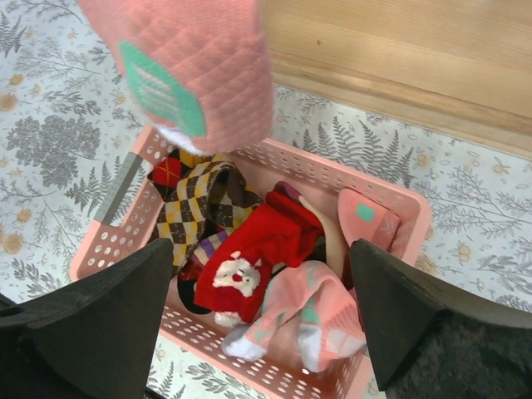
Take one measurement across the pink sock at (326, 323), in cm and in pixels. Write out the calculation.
Real size: about 6.2 cm
Edge pixels: (317, 291), (336, 358)
Size in pixels = sqrt((336 - 317)^2 + (358 - 291)^2) = 70 px
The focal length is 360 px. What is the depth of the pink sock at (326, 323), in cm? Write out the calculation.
Distance = focal length * real size / size in pixels = 360 * 6.2 / 70 = 31.9 cm
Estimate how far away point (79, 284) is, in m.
0.096
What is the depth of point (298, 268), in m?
0.340
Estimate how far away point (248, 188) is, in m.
0.370
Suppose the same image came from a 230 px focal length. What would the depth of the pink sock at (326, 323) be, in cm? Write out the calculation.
Distance = focal length * real size / size in pixels = 230 * 6.2 / 70 = 20.4 cm
